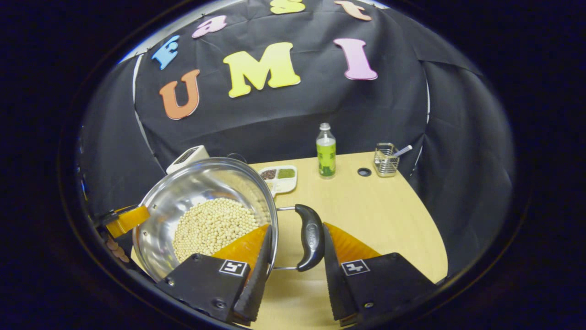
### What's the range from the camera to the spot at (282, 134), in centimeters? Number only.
72.1

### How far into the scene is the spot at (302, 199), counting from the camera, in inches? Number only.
18.2

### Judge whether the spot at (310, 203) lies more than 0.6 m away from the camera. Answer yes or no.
no

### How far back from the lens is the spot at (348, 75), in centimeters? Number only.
52.6

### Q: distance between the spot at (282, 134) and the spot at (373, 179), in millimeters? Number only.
485

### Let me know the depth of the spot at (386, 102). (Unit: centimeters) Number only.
58.7

